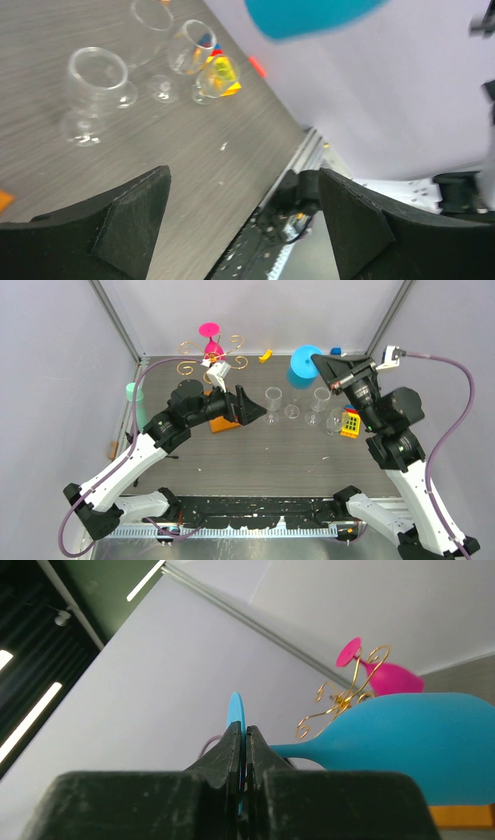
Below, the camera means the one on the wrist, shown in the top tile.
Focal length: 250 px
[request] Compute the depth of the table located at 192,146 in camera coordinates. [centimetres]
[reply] 53.7 centimetres
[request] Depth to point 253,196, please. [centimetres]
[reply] 58.4 centimetres
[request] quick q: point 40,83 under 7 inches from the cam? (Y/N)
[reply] N
